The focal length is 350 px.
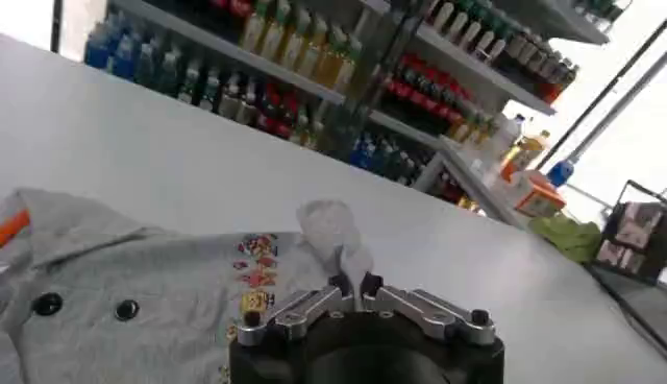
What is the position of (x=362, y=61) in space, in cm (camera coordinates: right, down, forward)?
(10.5, -51.5, 130.6)

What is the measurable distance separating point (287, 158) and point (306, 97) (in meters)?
1.036

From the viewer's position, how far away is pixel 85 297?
24.2 cm

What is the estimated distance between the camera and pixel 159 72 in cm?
118.2

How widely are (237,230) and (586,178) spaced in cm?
339.1

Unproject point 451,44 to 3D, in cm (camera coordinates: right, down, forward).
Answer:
(45.6, -59.1, 132.9)

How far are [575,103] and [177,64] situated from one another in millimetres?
2332

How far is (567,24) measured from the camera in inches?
57.68

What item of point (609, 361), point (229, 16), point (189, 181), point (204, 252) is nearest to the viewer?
point (204, 252)

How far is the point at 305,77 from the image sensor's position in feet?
4.235

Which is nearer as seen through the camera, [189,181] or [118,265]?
[118,265]

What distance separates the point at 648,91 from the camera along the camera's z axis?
2.536 metres

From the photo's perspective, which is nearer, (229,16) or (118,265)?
(118,265)

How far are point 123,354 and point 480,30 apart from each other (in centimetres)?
155.9

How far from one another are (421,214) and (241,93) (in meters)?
0.929

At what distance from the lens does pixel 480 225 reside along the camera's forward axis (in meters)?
0.764

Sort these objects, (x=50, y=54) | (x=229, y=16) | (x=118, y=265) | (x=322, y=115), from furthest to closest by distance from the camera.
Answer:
1. (x=322, y=115)
2. (x=229, y=16)
3. (x=50, y=54)
4. (x=118, y=265)

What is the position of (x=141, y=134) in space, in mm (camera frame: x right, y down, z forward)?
(-240, -78, 424)

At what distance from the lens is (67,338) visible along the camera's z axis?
0.711 ft

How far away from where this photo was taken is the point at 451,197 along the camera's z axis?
1.771 metres

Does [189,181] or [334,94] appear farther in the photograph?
[334,94]

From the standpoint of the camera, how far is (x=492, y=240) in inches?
28.74

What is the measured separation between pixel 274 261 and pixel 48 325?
0.603 ft
